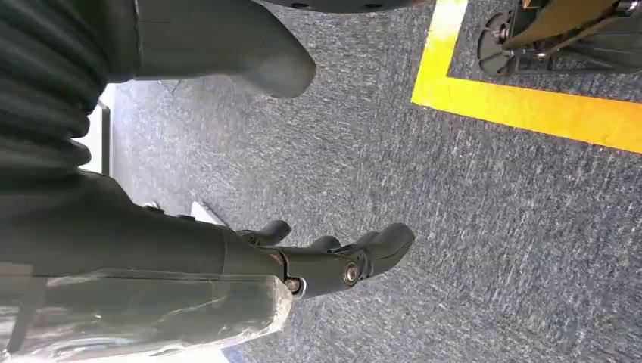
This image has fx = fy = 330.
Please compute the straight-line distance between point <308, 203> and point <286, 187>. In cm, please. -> Roughly 9.5 cm.
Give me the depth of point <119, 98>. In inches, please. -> About 81.3 in.
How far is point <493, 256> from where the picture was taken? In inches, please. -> Close to 20.5 in.
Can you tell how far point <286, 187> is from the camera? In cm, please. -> I'd say 89.3 cm.
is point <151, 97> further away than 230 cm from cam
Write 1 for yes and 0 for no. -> 0
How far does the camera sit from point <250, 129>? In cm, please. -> About 100.1 cm from the camera.
